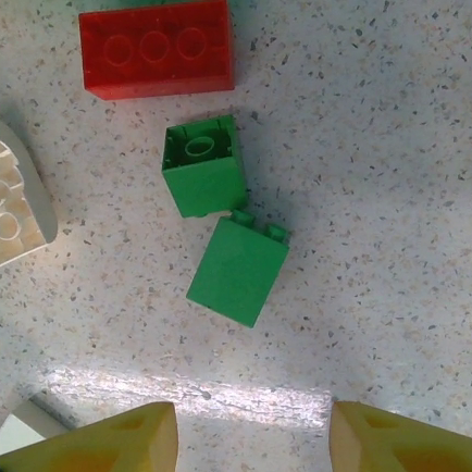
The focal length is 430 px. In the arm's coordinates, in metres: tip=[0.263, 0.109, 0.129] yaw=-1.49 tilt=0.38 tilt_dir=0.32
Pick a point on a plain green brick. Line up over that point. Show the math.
Plain green brick: at (237, 272)
Going straight down, the gripper lands at: (273, 312)
Gap right in the picture ≈ -0.014 m
Gap up in the picture ≈ 0.024 m
Picture right, in the arm's axes = (cos(yaw), sin(yaw)) = (cos(-1.49), sin(-1.49)) = (0.081, -0.997)
Picture up, in the arm's axes = (-sin(yaw), cos(yaw)) = (0.997, 0.081)
Move = gap right * picture right + gap up * picture up = -0.014 * (0.081, -0.997) + 0.024 * (0.997, 0.081) = (0.023, 0.016) m
New position = tip + move = (0.263, 0.109) + (0.023, 0.016) = (0.286, 0.125) m
Distance to move = sqrt(0.023^2 + 0.016^2) = 0.028 m
Lined up before moving (within 0.02 m)? 0.028 >= 0.02, so no
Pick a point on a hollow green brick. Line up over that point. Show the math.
Hollow green brick: at (205, 166)
Going straight down, the gripper lands at: (273, 312)
Gap right in the picture ≈ -0.027 m
Gap up in the picture ≈ 0.067 m
Picture right, in the arm's axes = (cos(yaw), sin(yaw)) = (cos(-1.49), sin(-1.49)) = (0.081, -0.997)
Picture up, in the arm's axes = (-sin(yaw), cos(yaw)) = (0.997, 0.081)
Move = gap right * picture right + gap up * picture up = -0.027 * (0.081, -0.997) + 0.067 * (0.997, 0.081) = (0.065, 0.032) m
New position = tip + move = (0.263, 0.109) + (0.065, 0.032) = (0.328, 0.141) m
Distance to move = sqrt(0.065^2 + 0.032^2) = 0.072 m
Lined up before moving (within 0.02 m)? 0.072 >= 0.02, so no
